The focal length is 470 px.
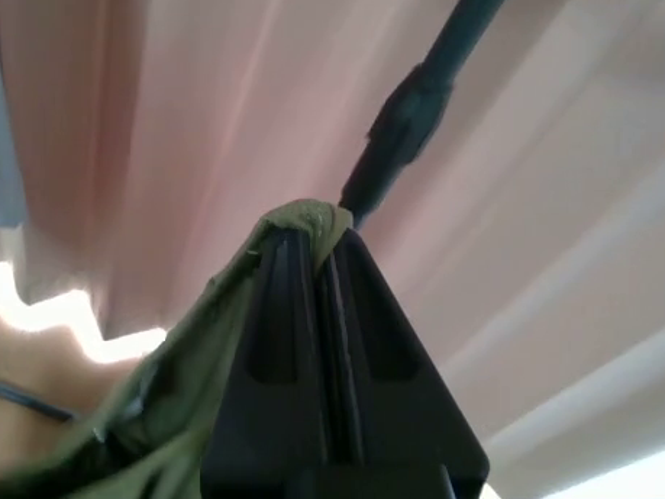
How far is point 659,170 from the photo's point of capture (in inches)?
20.60

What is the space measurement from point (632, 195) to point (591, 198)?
0.039 m

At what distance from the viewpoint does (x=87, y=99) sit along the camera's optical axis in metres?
0.501

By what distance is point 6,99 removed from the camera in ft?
1.622

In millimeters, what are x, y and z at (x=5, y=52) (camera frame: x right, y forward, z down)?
(-341, 455, -206)

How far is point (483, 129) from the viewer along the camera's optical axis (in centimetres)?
50.1

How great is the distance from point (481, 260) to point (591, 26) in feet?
0.932

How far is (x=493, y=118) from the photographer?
0.492m

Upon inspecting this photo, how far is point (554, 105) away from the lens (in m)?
0.479

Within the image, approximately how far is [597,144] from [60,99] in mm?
576

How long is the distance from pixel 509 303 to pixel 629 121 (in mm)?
276

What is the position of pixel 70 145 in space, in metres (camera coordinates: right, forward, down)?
(-0.323, 0.548, -0.128)

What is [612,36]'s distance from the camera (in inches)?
17.18

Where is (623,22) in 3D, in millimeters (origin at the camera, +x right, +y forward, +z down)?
(246, 429, -193)

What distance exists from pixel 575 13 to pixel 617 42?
4.9 centimetres

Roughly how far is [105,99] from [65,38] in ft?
0.233

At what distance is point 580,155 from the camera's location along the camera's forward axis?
517mm

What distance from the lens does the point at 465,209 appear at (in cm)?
57.1
